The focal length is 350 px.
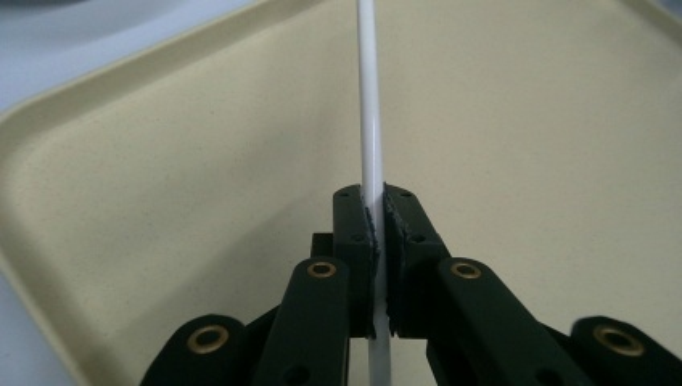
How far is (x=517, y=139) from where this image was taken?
7.27 inches

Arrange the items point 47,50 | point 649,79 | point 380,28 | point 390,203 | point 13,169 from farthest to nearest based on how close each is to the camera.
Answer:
point 649,79, point 380,28, point 47,50, point 13,169, point 390,203

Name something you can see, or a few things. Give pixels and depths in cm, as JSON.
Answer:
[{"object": "chopstick", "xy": [370, 121], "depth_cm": 10.5}, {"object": "tray floor", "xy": [200, 200], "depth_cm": 13.9}]

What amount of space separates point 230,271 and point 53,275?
5.7 cm

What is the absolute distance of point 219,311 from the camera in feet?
0.406

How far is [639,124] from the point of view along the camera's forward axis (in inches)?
8.21

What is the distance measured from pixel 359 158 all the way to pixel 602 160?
0.139 m

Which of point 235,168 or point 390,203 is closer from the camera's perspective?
point 390,203

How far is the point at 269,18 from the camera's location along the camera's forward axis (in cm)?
18.0

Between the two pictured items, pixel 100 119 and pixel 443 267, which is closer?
pixel 443 267

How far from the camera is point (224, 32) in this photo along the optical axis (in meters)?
0.167

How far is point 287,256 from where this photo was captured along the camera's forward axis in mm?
136

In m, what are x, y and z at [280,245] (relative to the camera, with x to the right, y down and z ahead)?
(-0.024, 0.020, 0.138)

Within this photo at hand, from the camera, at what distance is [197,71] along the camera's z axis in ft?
0.538

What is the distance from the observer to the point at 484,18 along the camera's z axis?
222 millimetres

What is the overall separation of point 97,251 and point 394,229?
0.356 ft

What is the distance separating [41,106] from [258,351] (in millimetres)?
135

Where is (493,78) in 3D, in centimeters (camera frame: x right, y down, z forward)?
(8.8, -6.7, 20.1)
